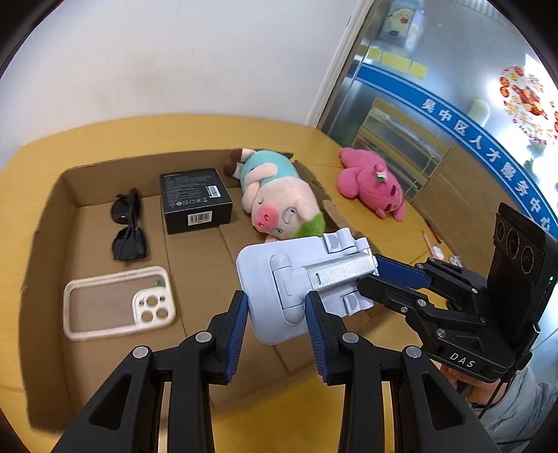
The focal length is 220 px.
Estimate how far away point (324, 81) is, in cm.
79.2
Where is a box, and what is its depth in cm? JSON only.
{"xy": [196, 200], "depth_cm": 28.3}
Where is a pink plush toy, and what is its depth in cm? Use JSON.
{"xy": [367, 178], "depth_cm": 51.4}
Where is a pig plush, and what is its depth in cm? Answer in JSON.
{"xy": [281, 205], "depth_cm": 28.6}
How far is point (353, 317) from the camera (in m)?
0.295
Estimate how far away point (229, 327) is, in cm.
8.5
